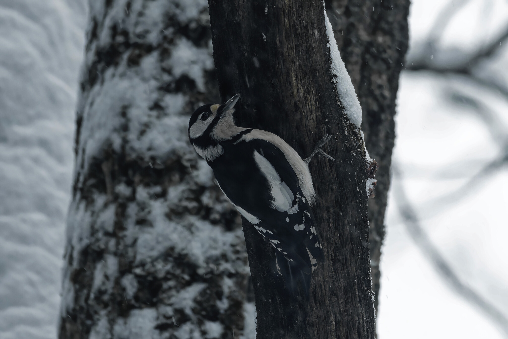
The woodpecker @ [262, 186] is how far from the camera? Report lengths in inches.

16.1 inches

